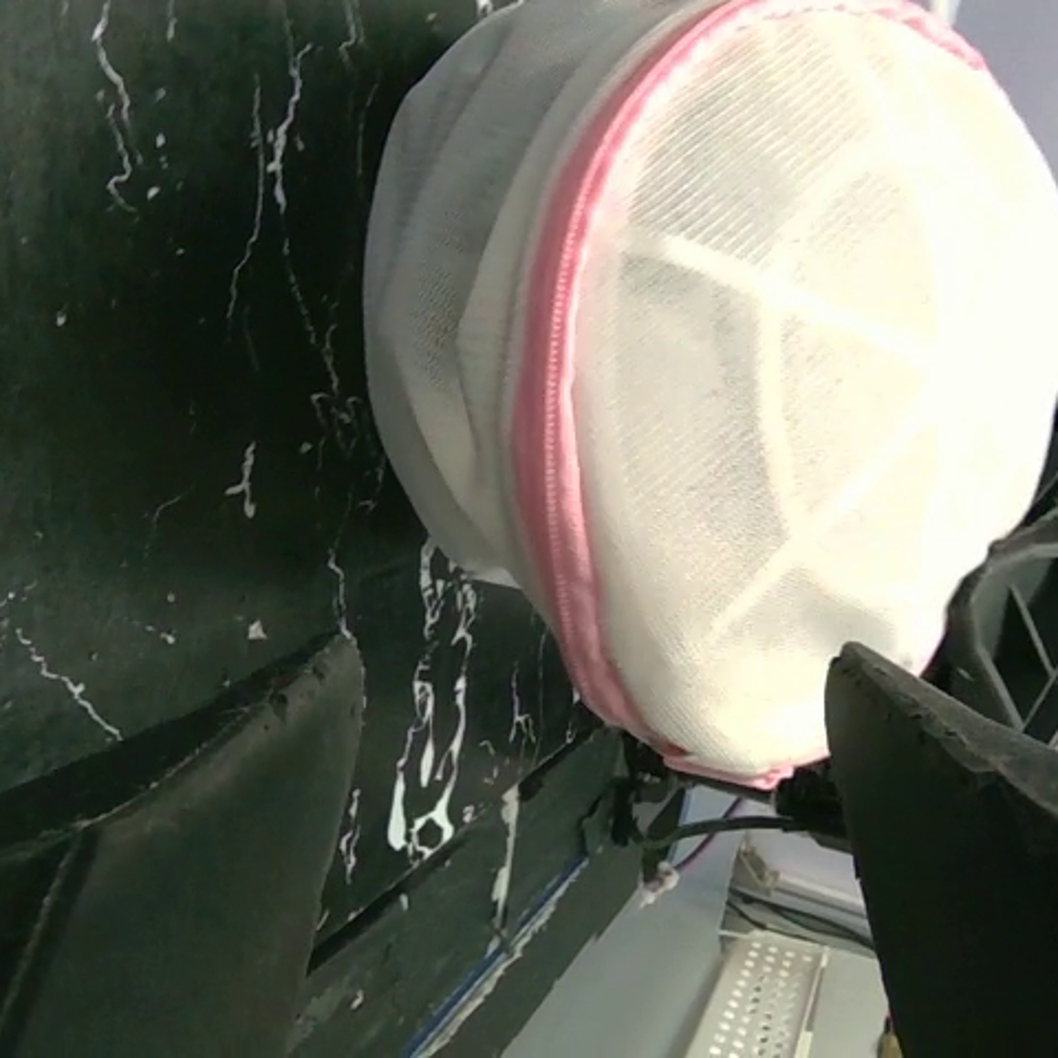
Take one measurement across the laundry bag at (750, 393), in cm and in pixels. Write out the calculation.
Actual span ≈ 14.8 cm
Opposite edges: (371, 393), (1056, 393)
Span in the image = 1056 - 371 = 685 px
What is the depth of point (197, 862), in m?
0.088
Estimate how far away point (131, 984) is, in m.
0.076
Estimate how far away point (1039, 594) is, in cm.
28.9
